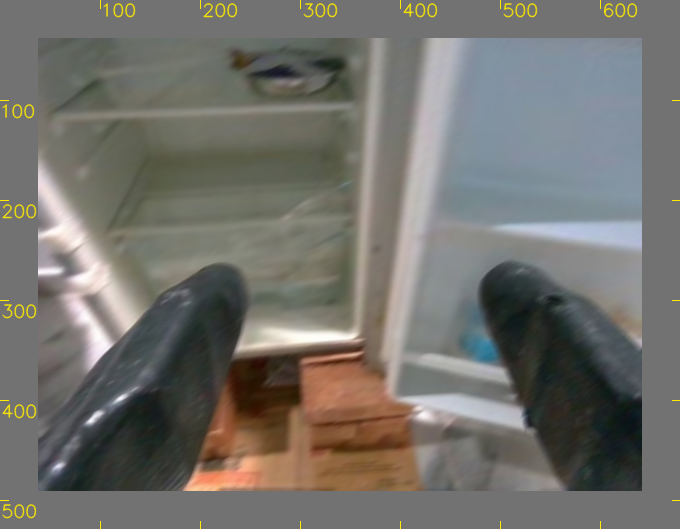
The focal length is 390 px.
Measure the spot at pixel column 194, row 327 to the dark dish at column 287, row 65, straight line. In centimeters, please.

53cm

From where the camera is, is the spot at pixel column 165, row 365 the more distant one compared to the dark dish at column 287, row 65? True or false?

False

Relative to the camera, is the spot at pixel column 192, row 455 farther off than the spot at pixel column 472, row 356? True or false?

False

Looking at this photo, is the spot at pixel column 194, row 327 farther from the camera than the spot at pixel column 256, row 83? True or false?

False

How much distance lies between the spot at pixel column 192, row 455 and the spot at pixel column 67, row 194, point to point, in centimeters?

54cm

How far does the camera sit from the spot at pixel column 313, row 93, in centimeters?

51cm

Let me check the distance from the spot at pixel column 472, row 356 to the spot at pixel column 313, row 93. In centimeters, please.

41cm

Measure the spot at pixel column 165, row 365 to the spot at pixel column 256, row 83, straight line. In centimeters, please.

51cm

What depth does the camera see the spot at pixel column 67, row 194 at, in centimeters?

49cm

